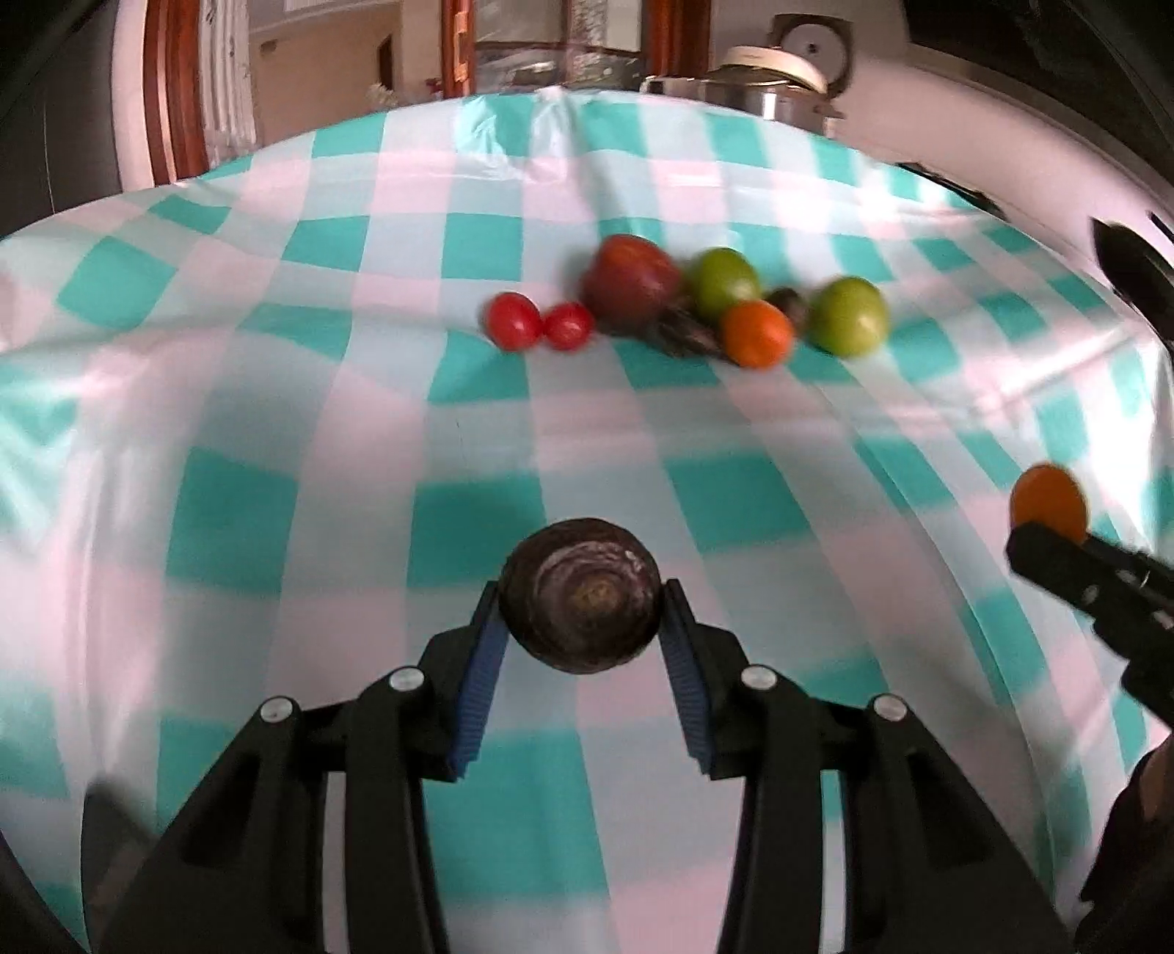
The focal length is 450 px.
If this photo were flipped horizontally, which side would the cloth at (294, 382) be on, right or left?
right
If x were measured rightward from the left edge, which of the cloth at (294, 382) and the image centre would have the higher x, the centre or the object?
the centre
